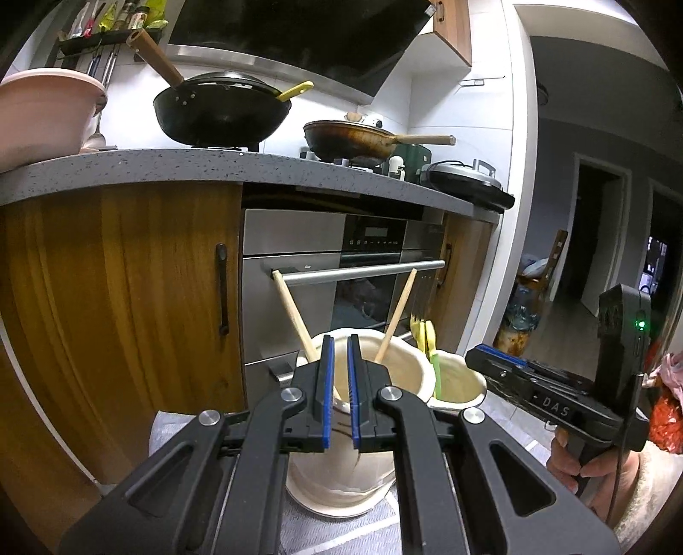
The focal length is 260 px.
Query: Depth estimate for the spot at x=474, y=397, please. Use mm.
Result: approximately 192 mm
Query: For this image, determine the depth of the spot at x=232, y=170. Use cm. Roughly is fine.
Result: approximately 31 cm
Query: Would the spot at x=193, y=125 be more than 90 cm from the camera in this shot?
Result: no
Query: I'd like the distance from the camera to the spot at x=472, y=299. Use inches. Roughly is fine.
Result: approximately 42 in
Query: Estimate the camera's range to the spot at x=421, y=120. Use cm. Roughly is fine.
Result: approximately 117 cm
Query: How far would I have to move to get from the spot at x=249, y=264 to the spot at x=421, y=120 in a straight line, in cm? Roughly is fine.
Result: approximately 128 cm
